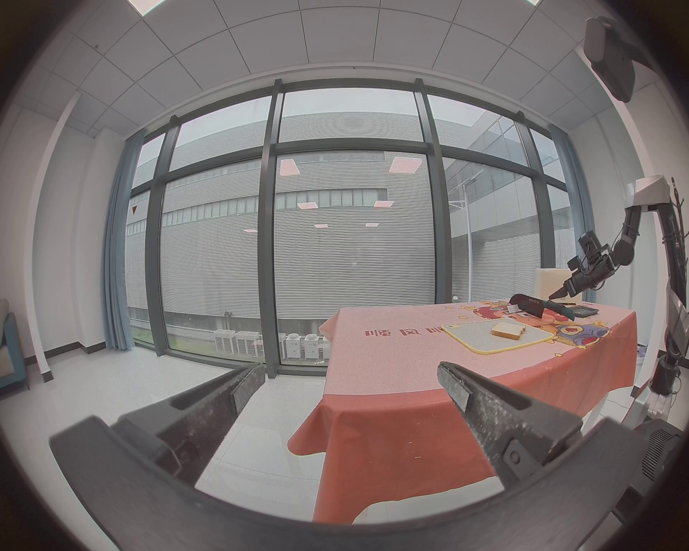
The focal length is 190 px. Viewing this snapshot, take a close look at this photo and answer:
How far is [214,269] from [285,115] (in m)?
1.702

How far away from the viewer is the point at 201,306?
5.123 feet

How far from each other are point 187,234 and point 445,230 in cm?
240.4

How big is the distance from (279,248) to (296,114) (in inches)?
55.38

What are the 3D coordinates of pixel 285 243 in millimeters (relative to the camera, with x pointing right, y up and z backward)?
(-498, 274, -1545)

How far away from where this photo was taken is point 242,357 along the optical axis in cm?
158.4

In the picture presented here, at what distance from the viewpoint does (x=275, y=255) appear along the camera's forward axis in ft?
5.081

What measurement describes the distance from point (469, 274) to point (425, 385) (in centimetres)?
160.8

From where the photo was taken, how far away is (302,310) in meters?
1.556

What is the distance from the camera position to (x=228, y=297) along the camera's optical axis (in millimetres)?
1550

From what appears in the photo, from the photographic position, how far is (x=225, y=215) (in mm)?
1521

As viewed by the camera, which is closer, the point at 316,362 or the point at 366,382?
the point at 366,382

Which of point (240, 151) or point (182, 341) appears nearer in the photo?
point (240, 151)

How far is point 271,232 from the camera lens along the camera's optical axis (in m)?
1.505

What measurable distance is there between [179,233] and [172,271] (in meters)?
0.408

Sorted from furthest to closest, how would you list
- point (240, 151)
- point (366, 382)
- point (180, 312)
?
point (180, 312) > point (240, 151) > point (366, 382)

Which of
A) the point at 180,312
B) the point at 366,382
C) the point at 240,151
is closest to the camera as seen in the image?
the point at 366,382

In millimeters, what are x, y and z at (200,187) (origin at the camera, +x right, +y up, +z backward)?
(-1458, 900, -1506)

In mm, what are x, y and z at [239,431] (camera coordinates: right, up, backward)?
(-642, -959, -848)

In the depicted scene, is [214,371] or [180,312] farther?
[180,312]

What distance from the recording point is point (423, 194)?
1500 mm

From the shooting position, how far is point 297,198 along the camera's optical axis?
1.529 metres

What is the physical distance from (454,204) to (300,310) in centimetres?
165.0
